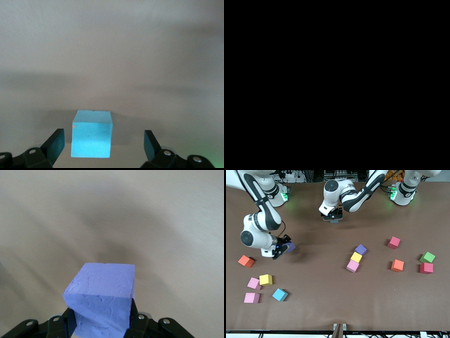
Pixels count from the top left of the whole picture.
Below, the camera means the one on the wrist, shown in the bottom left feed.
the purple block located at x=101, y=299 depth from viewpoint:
11.6 centimetres
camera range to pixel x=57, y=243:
26.8 centimetres
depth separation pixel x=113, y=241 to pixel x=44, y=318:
11.3 centimetres
